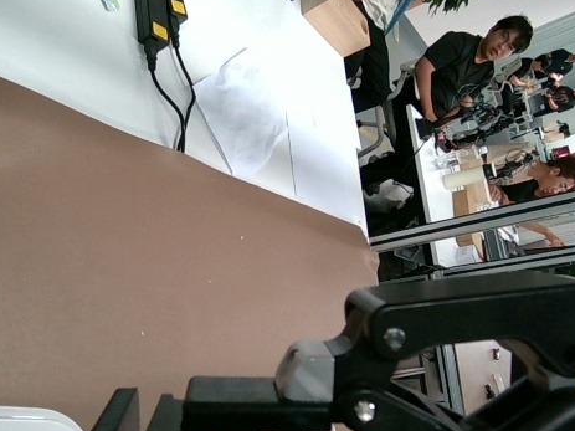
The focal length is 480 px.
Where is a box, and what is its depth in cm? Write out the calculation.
Location: (328, 8)
Edges: (317, 30), (352, 2)
Apparent size = sqrt((352 - 317)^2 + (30 - 2)^2) = 45 px
True size ≈ 12.5 cm
Depth = focal length * true size / apparent size = 480 * 12.5 / 45 = 133.3 cm
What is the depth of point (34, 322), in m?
0.522
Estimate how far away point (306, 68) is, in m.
1.244
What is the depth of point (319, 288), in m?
1.040
